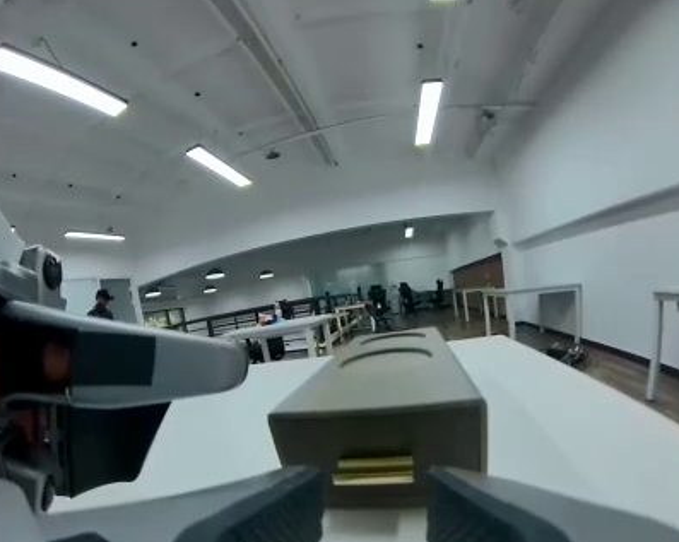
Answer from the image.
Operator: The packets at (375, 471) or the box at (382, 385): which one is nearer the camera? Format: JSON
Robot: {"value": "packets"}
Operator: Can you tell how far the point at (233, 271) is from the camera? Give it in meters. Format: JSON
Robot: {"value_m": 5.77}
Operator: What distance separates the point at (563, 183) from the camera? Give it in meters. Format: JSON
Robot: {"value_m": 2.35}
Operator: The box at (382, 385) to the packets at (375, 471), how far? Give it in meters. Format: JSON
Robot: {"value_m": 0.05}
